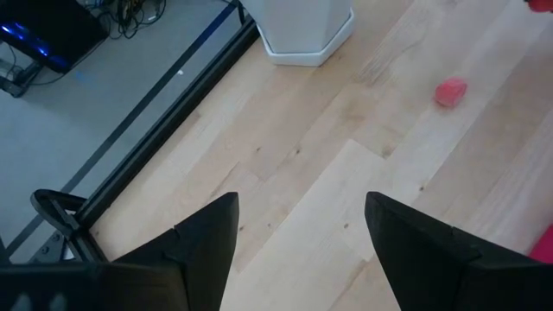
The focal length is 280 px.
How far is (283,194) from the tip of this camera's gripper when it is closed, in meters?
0.213

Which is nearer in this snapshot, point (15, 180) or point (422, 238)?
point (422, 238)

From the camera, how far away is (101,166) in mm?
1570

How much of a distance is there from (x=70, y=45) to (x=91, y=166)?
99.1cm

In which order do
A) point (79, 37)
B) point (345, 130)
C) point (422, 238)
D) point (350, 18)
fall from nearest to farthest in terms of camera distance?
point (422, 238) → point (345, 130) → point (350, 18) → point (79, 37)

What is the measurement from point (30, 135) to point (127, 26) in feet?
3.256

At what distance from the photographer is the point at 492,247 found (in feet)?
0.206

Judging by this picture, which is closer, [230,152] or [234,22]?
[230,152]

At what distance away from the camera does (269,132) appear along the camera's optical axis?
356 millimetres

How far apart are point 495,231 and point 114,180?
1.450 feet

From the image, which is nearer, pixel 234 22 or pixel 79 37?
pixel 234 22

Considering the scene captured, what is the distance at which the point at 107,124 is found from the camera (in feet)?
5.503

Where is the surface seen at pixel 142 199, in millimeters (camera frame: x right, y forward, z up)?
(-185, 377, -56)

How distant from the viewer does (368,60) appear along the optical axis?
13.81 inches

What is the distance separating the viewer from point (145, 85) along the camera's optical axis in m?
1.700

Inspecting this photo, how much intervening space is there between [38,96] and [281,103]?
243.1 centimetres

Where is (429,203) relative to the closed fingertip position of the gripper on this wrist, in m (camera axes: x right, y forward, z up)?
(0.139, 0.165, -0.026)

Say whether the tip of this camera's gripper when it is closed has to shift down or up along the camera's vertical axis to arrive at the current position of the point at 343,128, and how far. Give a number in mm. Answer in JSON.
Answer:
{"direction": "up", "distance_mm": 54}

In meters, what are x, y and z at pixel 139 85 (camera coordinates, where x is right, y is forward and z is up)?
(-0.859, 1.717, 0.450)

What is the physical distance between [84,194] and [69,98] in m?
0.782

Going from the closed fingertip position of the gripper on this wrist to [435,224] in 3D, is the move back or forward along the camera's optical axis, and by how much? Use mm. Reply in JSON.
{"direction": "back", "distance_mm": 34}

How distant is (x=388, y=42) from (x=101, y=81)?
6.638 ft

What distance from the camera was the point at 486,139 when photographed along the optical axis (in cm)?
28.0

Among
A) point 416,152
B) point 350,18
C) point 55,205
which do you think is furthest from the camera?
point 55,205

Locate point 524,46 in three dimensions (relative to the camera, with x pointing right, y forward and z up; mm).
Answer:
(268, 301, 122)

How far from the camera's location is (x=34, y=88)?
6.735 ft

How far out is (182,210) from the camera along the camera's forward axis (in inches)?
13.89
